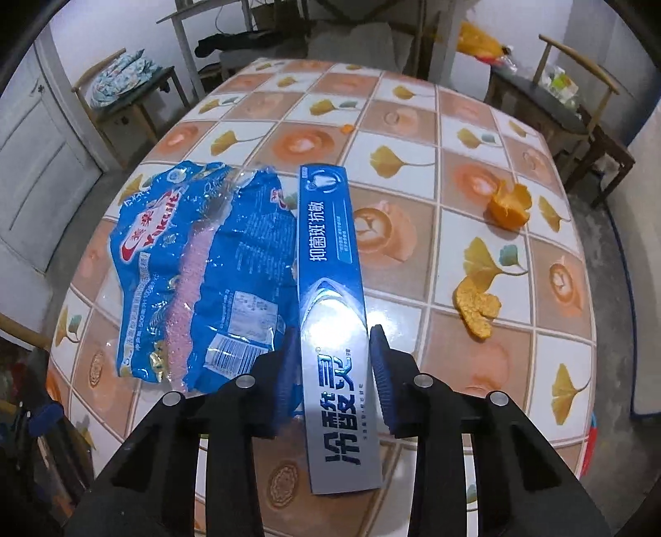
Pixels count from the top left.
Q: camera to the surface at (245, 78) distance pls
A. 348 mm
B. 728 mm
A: A.
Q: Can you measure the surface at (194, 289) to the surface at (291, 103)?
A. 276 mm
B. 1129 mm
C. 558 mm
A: A.
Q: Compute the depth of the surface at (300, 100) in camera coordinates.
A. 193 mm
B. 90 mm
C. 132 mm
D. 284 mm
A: D.
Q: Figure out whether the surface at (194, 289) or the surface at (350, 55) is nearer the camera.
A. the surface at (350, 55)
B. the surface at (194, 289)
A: B.
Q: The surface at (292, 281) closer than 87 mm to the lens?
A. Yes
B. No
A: B.
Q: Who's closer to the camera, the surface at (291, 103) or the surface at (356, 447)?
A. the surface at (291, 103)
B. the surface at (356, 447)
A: B.
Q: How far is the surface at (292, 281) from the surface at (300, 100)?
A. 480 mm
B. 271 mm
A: B.
